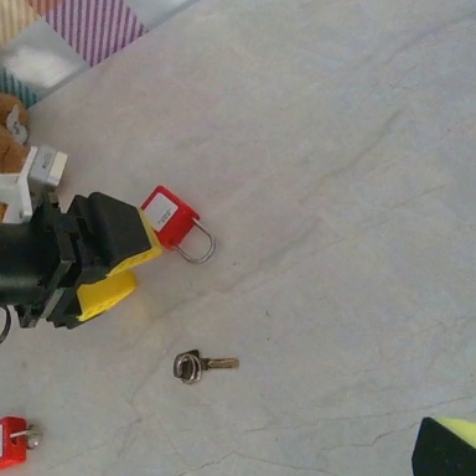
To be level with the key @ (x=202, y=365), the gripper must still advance 22cm.
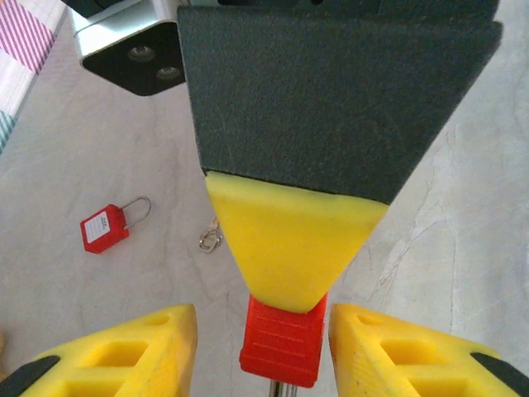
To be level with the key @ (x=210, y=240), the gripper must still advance 21cm.
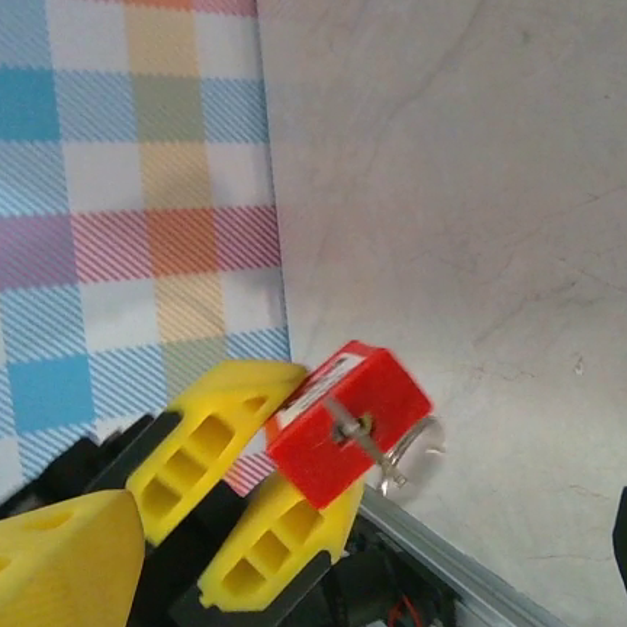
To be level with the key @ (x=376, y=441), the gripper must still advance 4cm.
